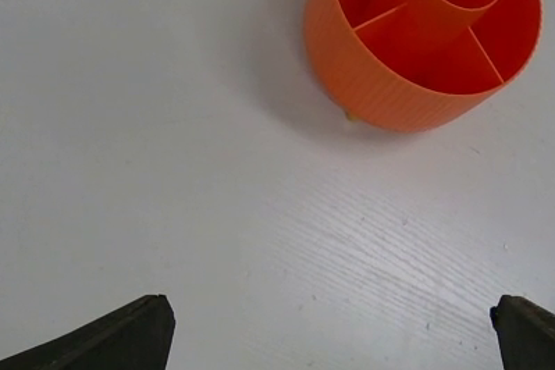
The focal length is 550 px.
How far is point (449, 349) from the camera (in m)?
0.409
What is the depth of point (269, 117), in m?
0.388
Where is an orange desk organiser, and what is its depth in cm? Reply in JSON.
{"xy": [423, 13], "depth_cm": 31.7}
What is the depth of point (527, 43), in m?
0.360
